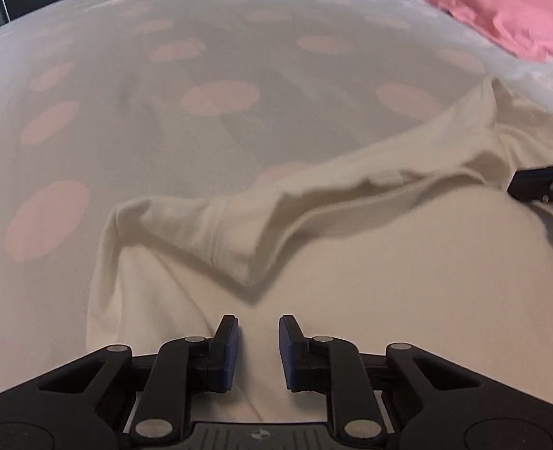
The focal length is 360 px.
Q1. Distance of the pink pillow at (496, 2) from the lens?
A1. 503 mm.

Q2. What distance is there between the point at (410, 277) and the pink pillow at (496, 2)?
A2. 682 mm.

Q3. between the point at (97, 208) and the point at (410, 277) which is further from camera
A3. The point at (97, 208).

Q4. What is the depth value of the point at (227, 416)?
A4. 128 mm.

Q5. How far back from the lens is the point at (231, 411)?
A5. 130 mm.

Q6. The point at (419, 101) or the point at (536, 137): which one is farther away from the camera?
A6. The point at (419, 101).

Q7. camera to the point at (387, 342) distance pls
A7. 158 mm.

